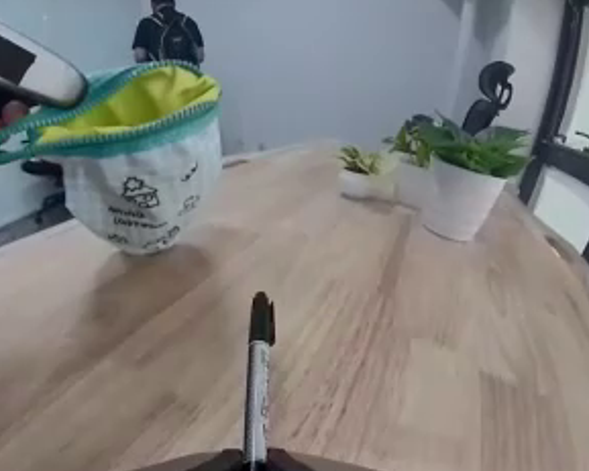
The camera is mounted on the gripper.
<question>How far is the wooden table at (x=441, y=333) from where the picture was taken? [mm]</question>
<answer>231</answer>
<question>Compare the depth of the pouch at (x=133, y=168) and the spot at (x=382, y=125). Which is farther?</question>
<answer>spot at (x=382, y=125)</answer>
<question>If you stretched a string from the spot at (x=127, y=445) straight to the wooden table at (x=441, y=333), how long would it be? [mm]</question>
<answer>235</answer>
